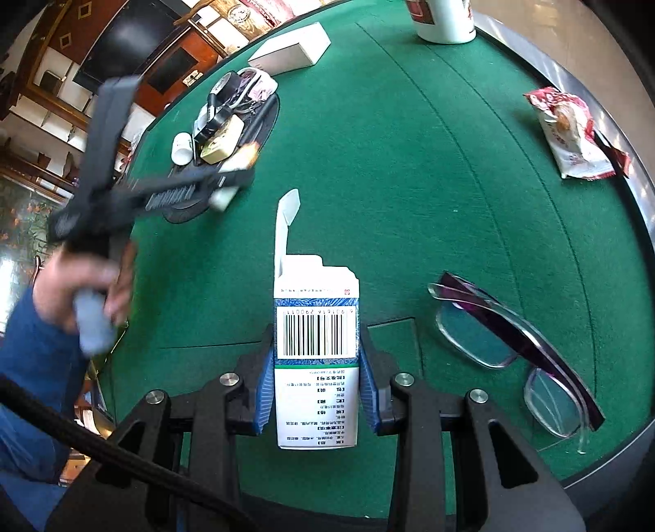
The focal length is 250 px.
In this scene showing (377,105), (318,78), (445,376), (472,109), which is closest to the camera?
(445,376)

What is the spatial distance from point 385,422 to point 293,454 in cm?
12.2

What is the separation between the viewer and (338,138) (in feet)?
0.641

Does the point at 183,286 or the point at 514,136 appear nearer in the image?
the point at 514,136

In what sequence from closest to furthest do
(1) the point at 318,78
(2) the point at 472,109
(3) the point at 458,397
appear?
(3) the point at 458,397 < (2) the point at 472,109 < (1) the point at 318,78

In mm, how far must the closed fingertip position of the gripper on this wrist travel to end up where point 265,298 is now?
72

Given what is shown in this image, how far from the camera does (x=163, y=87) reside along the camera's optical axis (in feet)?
5.131

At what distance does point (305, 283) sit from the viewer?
101 mm

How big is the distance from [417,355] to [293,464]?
0.117m

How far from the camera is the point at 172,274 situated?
26.6 centimetres

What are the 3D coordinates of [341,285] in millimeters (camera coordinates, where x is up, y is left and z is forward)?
(-5, -10, 100)

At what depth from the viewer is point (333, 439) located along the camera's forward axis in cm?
9.0

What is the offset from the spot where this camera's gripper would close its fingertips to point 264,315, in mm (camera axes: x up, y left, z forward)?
(4, 39, 54)

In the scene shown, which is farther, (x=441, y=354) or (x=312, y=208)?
(x=312, y=208)

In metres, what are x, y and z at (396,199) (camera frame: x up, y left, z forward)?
(0.047, -0.053, 0.156)

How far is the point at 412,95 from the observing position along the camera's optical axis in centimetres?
17.1

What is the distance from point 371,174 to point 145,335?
0.321 meters

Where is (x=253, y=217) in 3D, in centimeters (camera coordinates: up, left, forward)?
(4.8, 5.5, 21.7)

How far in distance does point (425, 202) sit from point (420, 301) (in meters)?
0.063

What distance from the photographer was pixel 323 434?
0.091 meters

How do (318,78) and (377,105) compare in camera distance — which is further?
(318,78)

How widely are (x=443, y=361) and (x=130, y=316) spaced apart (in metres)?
0.400

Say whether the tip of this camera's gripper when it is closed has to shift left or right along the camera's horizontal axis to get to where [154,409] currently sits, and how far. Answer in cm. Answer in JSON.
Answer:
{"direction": "left", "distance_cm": 5.1}

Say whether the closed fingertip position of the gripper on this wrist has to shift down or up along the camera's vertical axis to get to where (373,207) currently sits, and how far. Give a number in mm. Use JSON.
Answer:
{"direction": "up", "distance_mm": 79}

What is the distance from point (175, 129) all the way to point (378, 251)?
554mm

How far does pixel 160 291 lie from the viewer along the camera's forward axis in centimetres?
27.2

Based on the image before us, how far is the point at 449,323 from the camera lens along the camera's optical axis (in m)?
0.125
